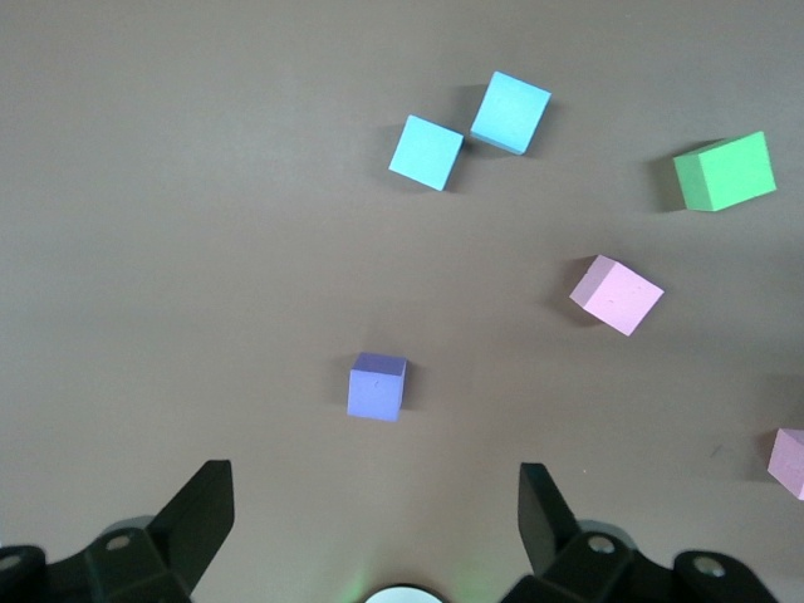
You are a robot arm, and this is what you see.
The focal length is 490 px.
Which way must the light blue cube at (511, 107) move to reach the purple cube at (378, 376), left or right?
left

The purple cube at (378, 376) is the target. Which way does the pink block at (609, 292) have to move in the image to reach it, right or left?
left

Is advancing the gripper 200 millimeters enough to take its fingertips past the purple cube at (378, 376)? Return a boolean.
False

